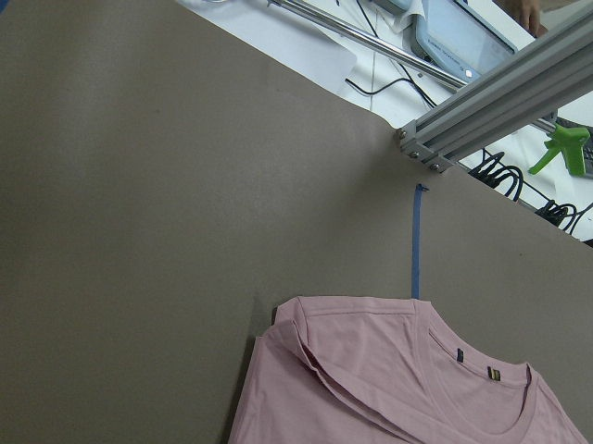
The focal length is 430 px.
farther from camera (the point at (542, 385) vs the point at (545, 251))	The point at (545, 251)
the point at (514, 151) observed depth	85.2 centimetres
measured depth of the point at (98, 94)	31.1 centimetres
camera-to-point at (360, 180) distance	43.1 centimetres
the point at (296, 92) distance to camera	42.2 centimetres
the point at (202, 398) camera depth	28.1 centimetres
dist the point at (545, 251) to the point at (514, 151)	33.7 centimetres
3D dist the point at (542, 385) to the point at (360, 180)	31.0 centimetres
